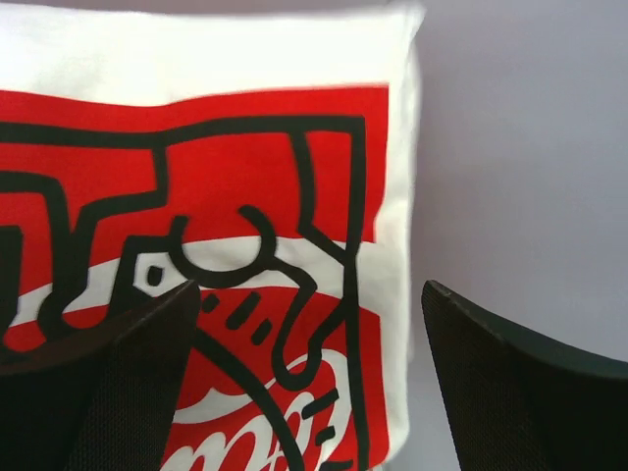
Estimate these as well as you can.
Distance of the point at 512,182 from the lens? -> Measured from the camera, the point at 512,182 is 8.0 inches away.
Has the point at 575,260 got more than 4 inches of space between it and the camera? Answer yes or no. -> yes
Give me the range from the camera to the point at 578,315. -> Looking through the camera, the point at 578,315 is about 7.4 inches away.
